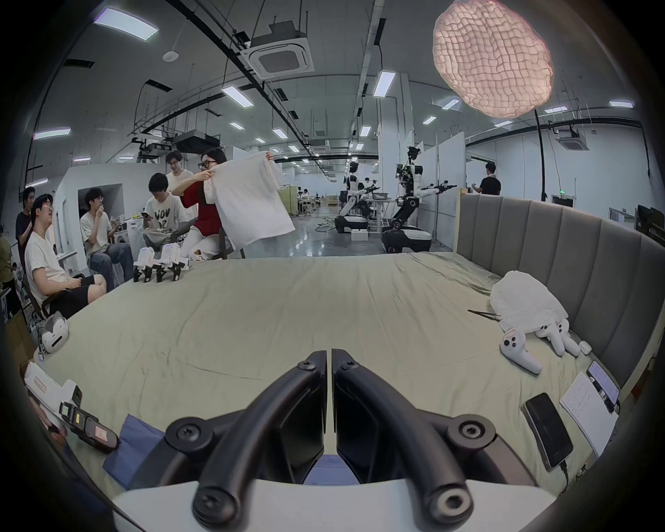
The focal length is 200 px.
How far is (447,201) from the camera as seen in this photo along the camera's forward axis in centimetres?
269.3

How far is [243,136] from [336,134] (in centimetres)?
370.3

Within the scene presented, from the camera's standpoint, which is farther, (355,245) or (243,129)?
(243,129)

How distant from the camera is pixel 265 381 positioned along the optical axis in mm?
312

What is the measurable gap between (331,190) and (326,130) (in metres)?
2.567

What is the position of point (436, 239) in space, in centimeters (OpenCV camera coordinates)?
(189.9, -49.7, 328.6)

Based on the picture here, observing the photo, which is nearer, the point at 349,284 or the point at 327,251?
the point at 349,284

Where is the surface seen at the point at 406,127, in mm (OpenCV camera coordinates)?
(2257, -4274, 4798)

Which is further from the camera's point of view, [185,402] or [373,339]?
[373,339]

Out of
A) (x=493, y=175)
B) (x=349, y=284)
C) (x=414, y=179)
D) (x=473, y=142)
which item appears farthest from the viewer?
(x=473, y=142)

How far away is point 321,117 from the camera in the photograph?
20.449 ft

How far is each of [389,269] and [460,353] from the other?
1.662ft

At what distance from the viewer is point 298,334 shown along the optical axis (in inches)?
17.63

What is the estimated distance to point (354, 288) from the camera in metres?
0.670

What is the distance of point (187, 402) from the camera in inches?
9.16

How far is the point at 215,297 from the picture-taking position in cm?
60.9

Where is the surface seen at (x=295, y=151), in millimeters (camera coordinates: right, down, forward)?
(-1458, -4527, 6857)

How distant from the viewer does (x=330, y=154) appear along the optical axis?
22.682 ft

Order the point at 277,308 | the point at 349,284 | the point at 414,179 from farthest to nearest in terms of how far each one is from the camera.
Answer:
the point at 414,179 > the point at 349,284 > the point at 277,308

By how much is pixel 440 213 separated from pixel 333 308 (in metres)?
3.252

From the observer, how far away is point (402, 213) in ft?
8.394

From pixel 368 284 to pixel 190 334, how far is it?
0.586 metres

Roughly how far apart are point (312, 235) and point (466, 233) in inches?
142.80
